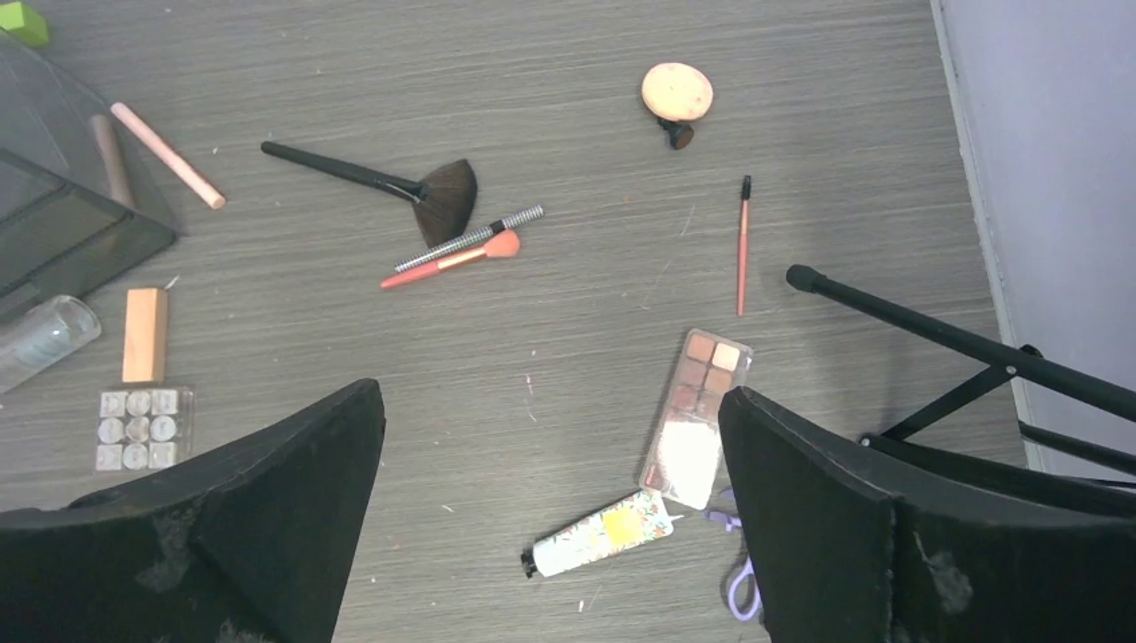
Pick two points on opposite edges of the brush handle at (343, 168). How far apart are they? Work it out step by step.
Physical span ≈ 14.6 cm
Endpoints: (263, 142), (422, 195)
Apparent span = √((422 − 263)² + (195 − 142)²) = 168 px
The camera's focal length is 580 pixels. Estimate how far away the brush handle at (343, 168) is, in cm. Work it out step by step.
Depth = focal length × physical span / apparent span = 580 × 14.6 / 168 = 50.4 cm
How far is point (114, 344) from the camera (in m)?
0.469
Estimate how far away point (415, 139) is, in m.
0.494
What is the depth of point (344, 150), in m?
0.493
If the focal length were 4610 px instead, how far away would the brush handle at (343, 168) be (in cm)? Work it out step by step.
Depth = focal length × physical span / apparent span = 4610 × 14.6 / 168 = 400.6 cm
